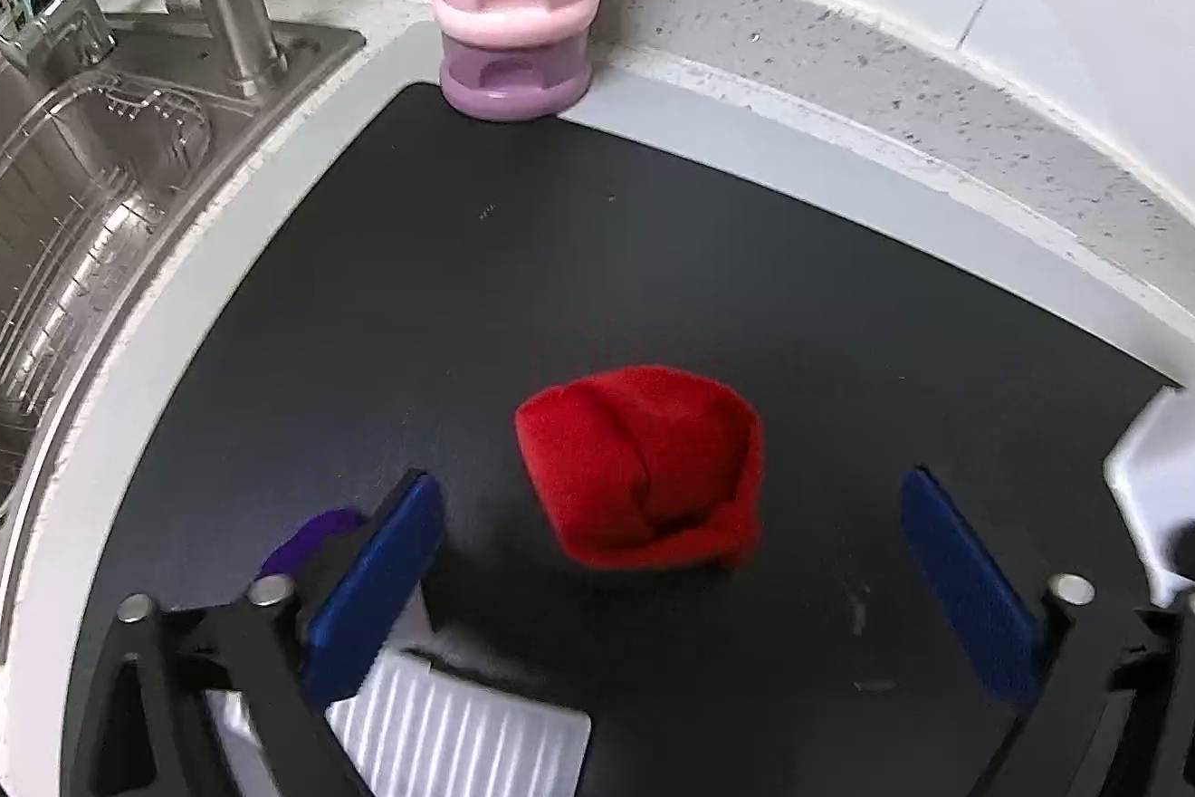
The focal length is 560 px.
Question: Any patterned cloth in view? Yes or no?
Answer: no

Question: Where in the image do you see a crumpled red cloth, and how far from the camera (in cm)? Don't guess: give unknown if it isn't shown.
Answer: (645, 475), 11.4 centimetres

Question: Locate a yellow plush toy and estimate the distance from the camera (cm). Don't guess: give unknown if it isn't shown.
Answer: unknown

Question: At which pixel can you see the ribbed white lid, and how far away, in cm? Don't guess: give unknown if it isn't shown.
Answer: (460, 756), 10.9 centimetres

